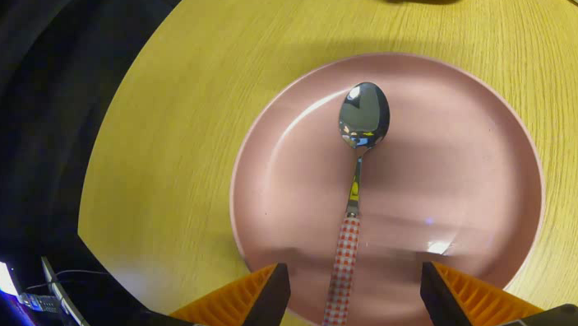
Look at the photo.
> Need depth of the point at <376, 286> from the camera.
about 153mm
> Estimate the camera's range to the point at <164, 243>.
about 254mm
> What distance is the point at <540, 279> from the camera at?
about 107mm
